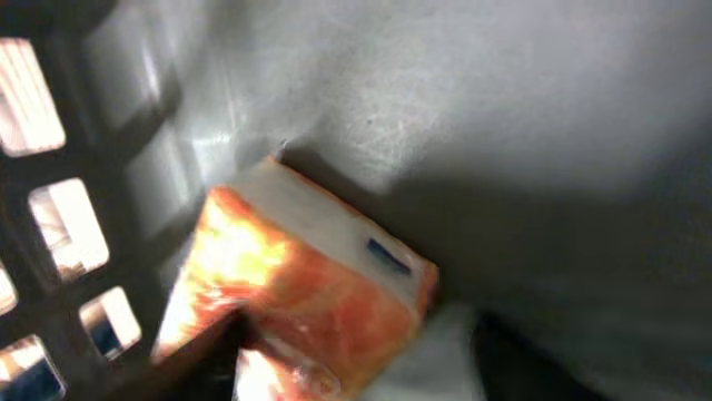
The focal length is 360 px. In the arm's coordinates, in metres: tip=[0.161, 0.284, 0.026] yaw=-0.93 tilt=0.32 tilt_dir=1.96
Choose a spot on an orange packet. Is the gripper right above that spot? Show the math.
Orange packet: pixel (300, 291)
Spot straight below the gripper: (354, 328)
Offset right in the image ~ -0.008 m
Offset up in the image ~ 0.018 m
Image right, in the arm's axes = (cos(yaw), sin(yaw)) = (cos(-0.93), sin(-0.93)) = (0.598, -0.802)
Image up, in the arm's axes = (-sin(yaw), cos(yaw)) = (0.802, 0.598)
Move = offset right * image right + offset up * image up = -0.008 * (0.598, -0.802) + 0.018 * (0.802, 0.598) = (0.010, 0.017) m
Target = tip + move = (0.161, 0.284) + (0.010, 0.017) = (0.171, 0.301) m
Length of the move = sqrt(0.010**2 + 0.017**2) = 0.01972 m
Lined up (within 0.02 m)? 0.01972 < 0.02, so yes
